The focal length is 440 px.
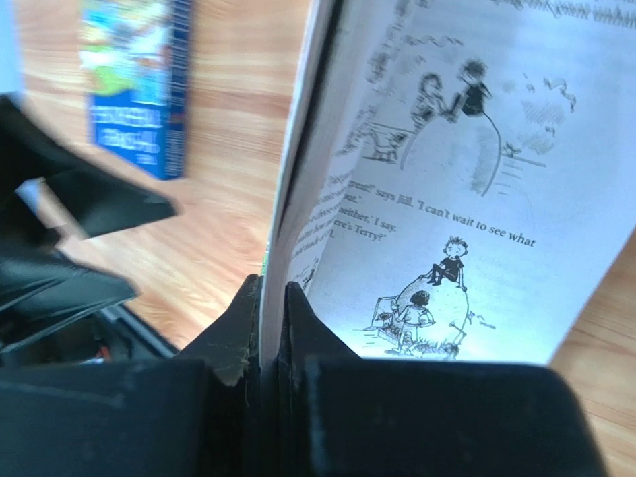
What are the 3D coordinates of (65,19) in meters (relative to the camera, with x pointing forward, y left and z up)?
(0.486, 0.301, 0.261)

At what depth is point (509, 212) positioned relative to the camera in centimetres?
21.2

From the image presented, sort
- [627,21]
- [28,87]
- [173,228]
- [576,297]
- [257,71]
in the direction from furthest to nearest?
[28,87] → [173,228] → [257,71] → [576,297] → [627,21]

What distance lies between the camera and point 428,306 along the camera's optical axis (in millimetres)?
251

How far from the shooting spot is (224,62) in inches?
12.59

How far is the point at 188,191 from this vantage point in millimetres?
387

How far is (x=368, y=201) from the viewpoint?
26.0cm

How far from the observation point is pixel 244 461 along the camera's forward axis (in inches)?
2.46

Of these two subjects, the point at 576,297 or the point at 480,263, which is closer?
the point at 576,297

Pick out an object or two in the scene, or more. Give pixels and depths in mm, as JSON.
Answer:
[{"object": "cartoon page", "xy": [480, 197], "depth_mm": 219}]

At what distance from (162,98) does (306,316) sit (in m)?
0.30

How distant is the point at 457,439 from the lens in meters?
0.03

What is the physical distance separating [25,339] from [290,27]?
0.24 meters

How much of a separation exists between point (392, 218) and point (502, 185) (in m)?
0.06

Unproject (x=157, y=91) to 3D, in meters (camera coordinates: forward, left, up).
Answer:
(0.343, 0.131, 0.120)

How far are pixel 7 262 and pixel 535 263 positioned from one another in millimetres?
240

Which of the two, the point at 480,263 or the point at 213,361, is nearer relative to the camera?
the point at 213,361

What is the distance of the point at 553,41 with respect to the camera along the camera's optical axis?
7.31 inches
